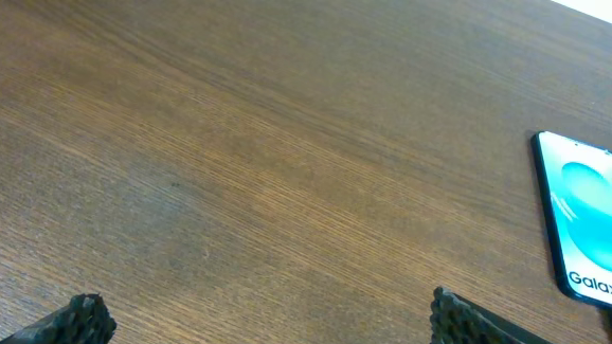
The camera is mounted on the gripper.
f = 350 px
L/R offset to the phone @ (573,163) from the tips? Tell me briefly.
Probably 0.259 m to the right.
